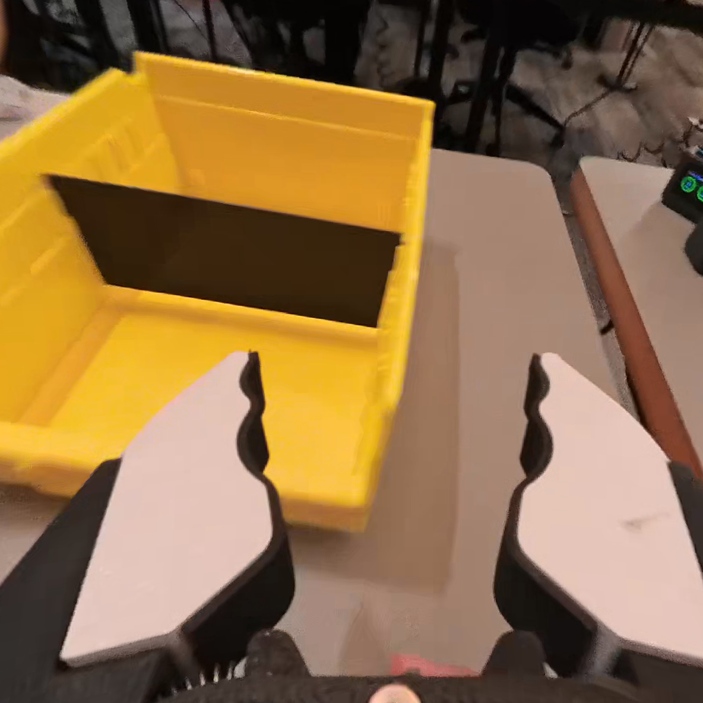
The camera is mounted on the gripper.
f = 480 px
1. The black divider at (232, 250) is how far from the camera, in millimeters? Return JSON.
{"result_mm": 299}
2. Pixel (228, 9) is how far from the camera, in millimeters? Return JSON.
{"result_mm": 1770}
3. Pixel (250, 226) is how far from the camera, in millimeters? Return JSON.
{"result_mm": 284}
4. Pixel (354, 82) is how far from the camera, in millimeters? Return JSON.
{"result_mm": 2144}
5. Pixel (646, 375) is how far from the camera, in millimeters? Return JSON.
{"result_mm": 311}
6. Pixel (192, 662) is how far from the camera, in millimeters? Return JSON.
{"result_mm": 63}
